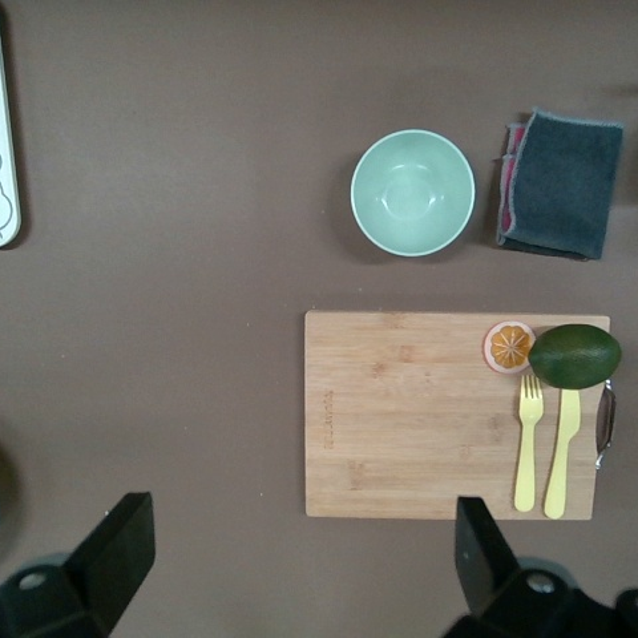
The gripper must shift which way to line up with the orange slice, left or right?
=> right
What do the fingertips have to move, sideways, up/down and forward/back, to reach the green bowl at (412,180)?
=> 0.086 m to the right, 0.162 m up, 0.391 m forward
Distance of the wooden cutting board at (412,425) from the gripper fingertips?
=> 0.423 m
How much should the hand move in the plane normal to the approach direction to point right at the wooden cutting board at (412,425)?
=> 0.092 m to the right, 0.104 m down
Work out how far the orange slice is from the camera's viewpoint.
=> 0.552 m
